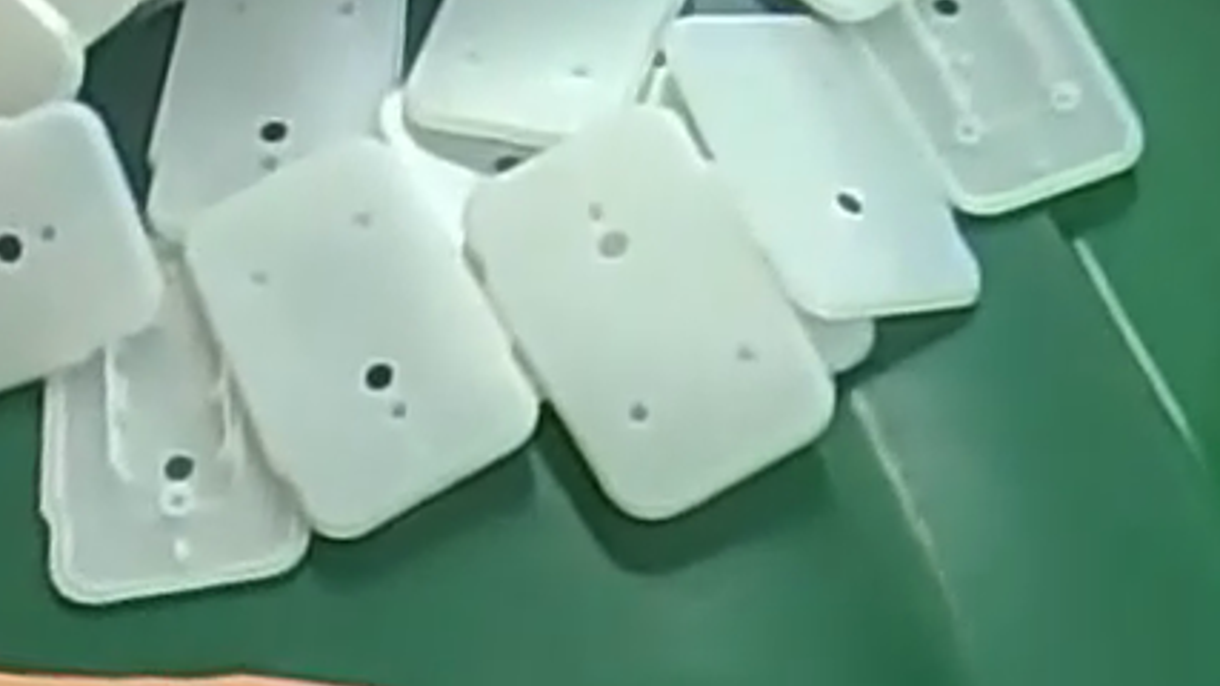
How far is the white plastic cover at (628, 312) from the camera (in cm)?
34.6
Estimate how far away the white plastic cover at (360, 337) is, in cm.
35.3
